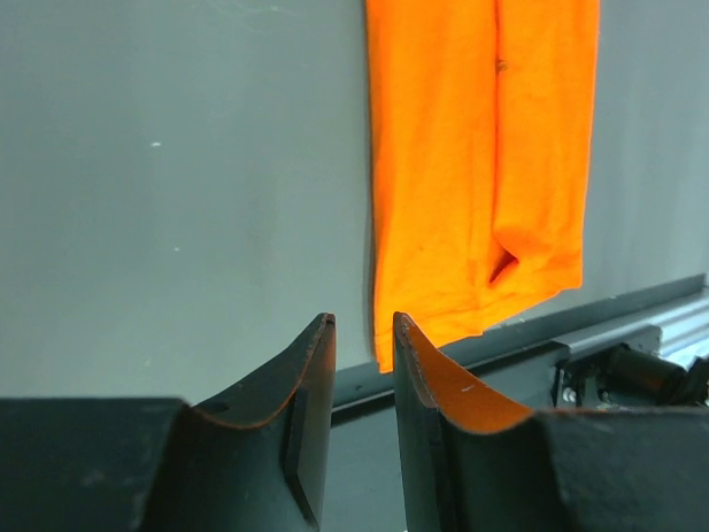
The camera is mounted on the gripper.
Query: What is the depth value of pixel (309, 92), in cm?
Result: 24.7 centimetres.
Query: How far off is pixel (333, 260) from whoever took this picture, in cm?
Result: 27.9 centimetres.
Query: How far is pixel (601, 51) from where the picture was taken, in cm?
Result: 37.3 centimetres.
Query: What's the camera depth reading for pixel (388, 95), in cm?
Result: 26.6 centimetres.
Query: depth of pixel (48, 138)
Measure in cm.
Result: 19.1 centimetres.
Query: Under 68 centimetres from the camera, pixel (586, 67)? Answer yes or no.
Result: Yes.
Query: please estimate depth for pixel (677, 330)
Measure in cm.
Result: 57.7 centimetres.
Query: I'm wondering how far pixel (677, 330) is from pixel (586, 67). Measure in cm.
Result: 40.1 centimetres.
